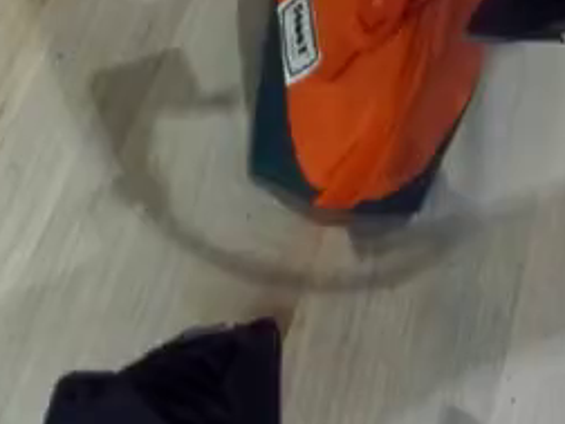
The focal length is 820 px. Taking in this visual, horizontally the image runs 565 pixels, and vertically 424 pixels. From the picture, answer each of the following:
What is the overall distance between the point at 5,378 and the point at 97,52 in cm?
14.7

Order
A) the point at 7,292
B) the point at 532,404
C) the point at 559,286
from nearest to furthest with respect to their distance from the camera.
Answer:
the point at 7,292 < the point at 532,404 < the point at 559,286

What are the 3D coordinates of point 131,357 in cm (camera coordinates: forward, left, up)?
(31.0, 5.8, -5.6)

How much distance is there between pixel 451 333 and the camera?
34.1cm

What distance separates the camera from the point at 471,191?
372 mm

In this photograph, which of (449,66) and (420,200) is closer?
(449,66)

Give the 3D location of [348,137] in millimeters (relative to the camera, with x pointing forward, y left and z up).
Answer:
(307, -25, 27)

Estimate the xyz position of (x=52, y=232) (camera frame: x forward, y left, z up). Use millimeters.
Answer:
(325, 91, -8)

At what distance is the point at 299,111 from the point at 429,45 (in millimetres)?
60

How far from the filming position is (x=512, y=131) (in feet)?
1.28

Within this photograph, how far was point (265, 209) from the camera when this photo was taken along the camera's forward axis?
0.35 m

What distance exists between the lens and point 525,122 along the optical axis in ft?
1.29

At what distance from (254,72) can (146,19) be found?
0.176 ft

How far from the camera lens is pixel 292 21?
0.34 m

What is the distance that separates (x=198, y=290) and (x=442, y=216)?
4.53 inches

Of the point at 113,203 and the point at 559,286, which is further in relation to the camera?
the point at 559,286

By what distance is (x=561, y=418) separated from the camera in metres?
0.33

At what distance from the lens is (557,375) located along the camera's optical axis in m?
0.34

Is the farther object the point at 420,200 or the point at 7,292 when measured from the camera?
the point at 420,200

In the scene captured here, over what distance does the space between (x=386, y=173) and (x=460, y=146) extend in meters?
0.08

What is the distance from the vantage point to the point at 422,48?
0.961 ft

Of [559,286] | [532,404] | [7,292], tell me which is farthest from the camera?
[559,286]

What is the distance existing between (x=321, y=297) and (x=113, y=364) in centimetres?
8.9
